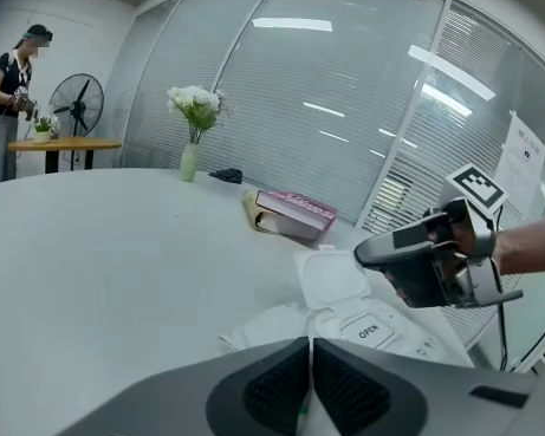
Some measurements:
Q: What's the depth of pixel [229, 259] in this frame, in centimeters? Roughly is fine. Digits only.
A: 25
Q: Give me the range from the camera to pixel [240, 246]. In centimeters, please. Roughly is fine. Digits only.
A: 30
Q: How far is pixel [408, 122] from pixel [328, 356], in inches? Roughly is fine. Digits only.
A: 39
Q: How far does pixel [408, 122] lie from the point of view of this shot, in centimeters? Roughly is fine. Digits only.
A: 66
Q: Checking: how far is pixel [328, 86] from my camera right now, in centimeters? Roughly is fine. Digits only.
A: 80
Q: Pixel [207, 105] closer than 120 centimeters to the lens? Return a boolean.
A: true
